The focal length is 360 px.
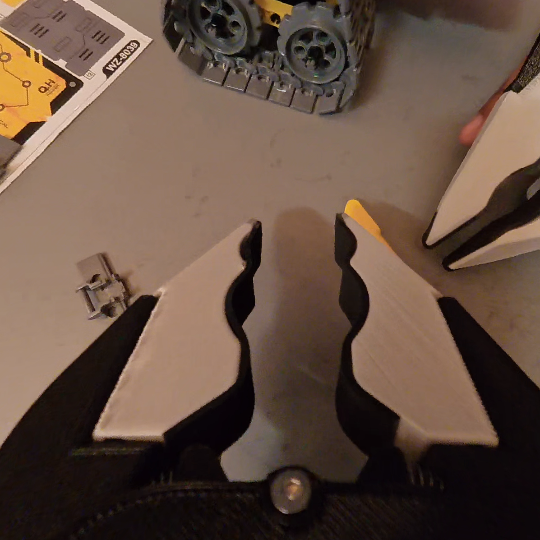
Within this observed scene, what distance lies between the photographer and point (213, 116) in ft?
0.618

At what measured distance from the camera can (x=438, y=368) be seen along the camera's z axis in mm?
73

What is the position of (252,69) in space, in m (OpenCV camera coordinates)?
(-0.008, -0.105, 0.188)

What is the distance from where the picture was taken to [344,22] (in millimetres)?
137

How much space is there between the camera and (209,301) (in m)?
0.095

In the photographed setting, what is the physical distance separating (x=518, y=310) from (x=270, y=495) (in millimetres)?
170

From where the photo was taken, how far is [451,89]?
198mm

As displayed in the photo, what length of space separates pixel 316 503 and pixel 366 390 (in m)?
0.024

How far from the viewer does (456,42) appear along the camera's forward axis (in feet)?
0.677

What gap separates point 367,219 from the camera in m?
0.170

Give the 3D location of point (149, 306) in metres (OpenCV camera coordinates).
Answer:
(-0.029, 0.009, 0.094)

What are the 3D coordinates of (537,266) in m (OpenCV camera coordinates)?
(0.138, -0.002, 0.176)

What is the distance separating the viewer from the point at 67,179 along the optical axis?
17.7cm

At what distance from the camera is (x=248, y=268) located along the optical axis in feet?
0.349
